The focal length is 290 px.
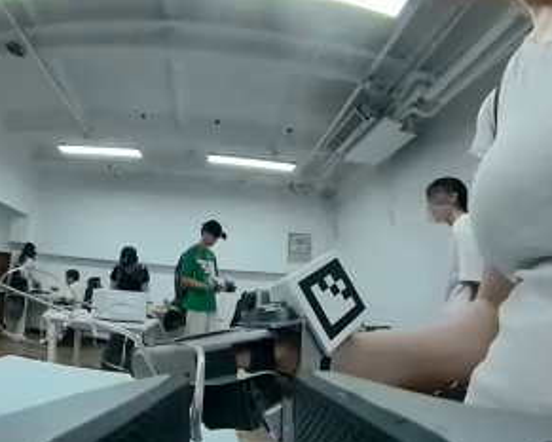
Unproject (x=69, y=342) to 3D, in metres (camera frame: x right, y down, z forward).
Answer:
(-2.895, 1.722, 3.216)

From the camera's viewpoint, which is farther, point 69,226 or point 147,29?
point 69,226

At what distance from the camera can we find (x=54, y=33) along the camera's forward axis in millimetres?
2178

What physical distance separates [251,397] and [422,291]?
10.775ft

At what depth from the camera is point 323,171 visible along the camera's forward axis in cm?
468.0

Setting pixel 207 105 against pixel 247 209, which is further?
pixel 247 209

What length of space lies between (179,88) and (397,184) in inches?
117.69

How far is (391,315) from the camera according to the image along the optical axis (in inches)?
133.35

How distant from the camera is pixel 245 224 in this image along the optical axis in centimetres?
488.9

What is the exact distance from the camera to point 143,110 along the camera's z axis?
3547 millimetres

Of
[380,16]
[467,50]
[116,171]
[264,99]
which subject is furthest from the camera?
[116,171]

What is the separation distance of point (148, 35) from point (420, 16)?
2.612 meters

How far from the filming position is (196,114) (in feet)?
12.133

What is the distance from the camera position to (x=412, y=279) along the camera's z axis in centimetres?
314.1

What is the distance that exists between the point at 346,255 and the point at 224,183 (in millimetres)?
2432

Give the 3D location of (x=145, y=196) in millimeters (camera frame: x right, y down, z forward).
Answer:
(-2207, -438, 4527)

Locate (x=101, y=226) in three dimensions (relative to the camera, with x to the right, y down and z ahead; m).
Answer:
(-2.871, 0.073, 4.198)

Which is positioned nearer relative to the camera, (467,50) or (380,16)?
(467,50)

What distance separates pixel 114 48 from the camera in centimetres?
235.8

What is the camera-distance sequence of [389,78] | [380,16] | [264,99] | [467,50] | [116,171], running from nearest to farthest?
1. [467,50]
2. [380,16]
3. [389,78]
4. [264,99]
5. [116,171]

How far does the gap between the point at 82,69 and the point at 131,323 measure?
2.945 meters

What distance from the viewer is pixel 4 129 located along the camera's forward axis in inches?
118.76

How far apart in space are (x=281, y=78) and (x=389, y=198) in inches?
81.17
